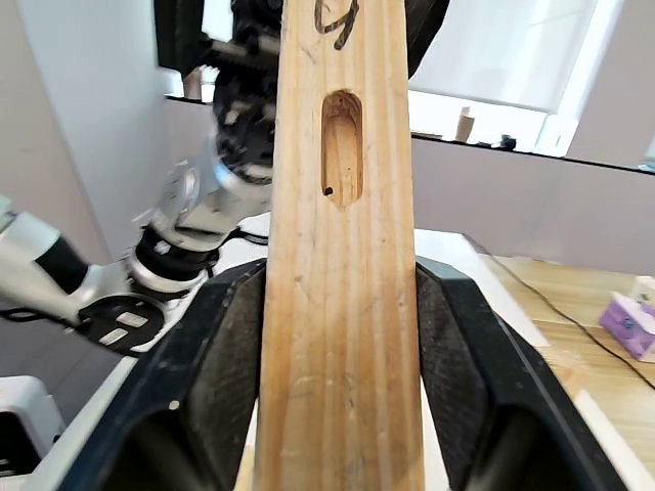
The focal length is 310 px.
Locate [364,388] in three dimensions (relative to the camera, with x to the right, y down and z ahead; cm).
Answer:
(0.8, 3.3, 7.7)

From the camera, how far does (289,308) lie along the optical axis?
8.0 cm

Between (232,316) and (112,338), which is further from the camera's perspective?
(112,338)

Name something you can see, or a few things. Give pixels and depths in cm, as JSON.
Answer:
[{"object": "upright stool leg", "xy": [343, 255], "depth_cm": 8.4}]

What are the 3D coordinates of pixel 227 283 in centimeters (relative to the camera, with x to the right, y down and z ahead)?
(-2.5, 0.7, 7.3)

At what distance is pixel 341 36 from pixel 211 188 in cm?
15.5

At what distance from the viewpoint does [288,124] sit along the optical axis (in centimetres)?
9.3

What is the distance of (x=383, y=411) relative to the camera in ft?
0.25

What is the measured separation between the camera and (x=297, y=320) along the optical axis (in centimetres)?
8.0

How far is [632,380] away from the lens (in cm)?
56.2

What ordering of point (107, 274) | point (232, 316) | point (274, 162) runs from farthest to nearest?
point (107, 274), point (274, 162), point (232, 316)

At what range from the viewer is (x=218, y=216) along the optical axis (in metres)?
0.24

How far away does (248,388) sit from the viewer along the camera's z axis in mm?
73

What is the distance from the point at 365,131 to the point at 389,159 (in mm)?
11

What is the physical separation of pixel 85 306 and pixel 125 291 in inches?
1.49

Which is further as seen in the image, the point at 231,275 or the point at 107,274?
the point at 107,274

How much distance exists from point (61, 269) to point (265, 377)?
0.32m

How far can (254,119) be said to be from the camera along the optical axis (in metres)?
0.18
